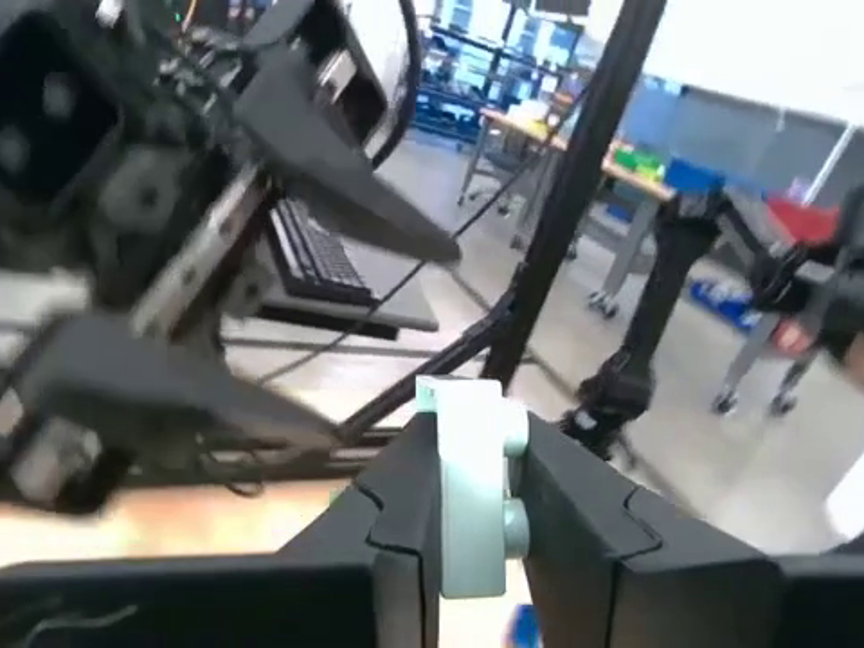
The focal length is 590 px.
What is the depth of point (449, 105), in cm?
566.1
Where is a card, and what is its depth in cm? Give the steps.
Position in the image: (468, 472)
Endpoints: (472, 380), (472, 596)
Size in the image = 596 - 380 = 216 px
Physical size ≈ 3.2 cm
Distance = focal length · physical size / size in the image = 590 · 3.2 / 216 = 8.7 cm
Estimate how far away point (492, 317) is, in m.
0.674
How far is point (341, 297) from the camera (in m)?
0.951
